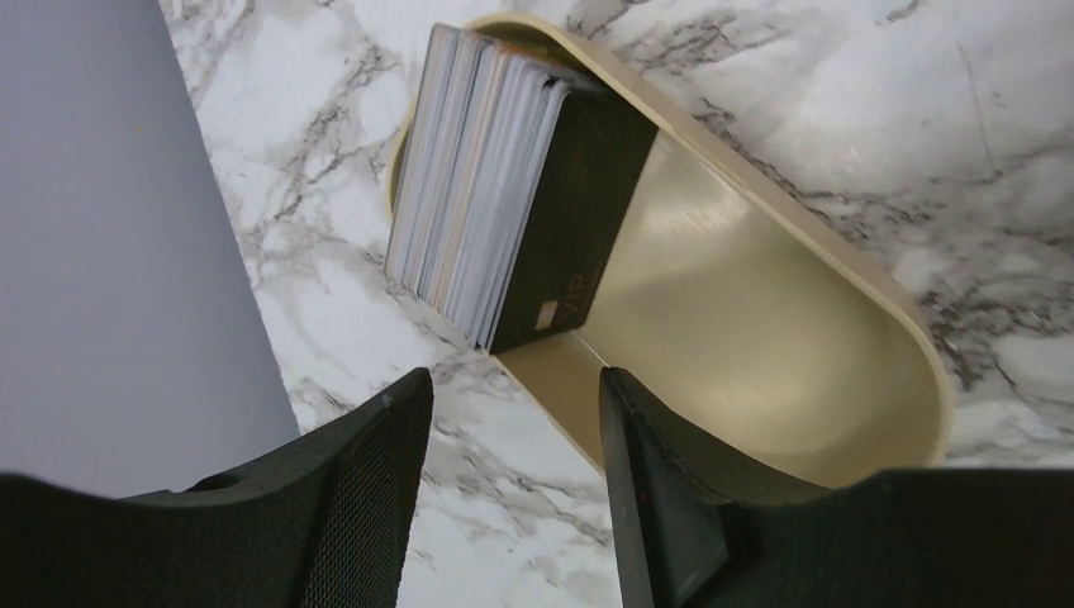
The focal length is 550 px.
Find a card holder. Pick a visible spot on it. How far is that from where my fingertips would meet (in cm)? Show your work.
Where the fingertips would meet: pixel (515, 379), depth ≈ 14.9 cm
Card holder: pixel (766, 329), depth ≈ 18.4 cm
Forward = object depth - fingertip depth = 18.4 - 14.9 = 3.5 cm
Right of the fingertips ≈ 8.3 cm
Down from the fingertips ≈ -1.2 cm
Distance = √(forward² + right² + down²) = √(3.5² + 8.3² + (-1.2)²) = 9.1 cm
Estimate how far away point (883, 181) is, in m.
0.159
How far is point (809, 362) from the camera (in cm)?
18.0
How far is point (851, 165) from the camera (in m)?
0.162
